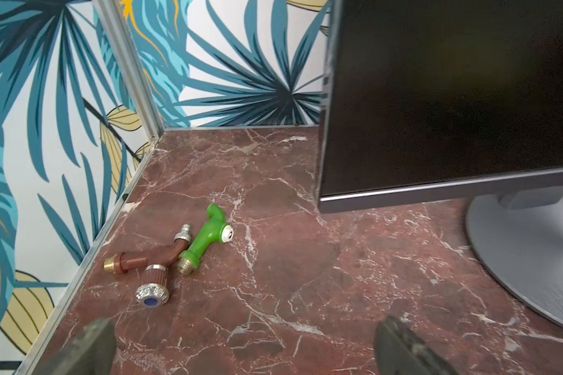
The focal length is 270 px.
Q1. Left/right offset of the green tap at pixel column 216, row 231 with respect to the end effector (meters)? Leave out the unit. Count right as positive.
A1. -0.038

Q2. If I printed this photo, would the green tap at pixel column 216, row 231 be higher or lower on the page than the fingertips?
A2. higher

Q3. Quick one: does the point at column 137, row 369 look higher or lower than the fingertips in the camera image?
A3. lower

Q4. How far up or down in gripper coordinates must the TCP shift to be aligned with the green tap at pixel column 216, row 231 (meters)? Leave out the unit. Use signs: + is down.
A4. 0.146

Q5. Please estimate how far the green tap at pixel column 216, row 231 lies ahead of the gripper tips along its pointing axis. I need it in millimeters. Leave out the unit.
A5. 237

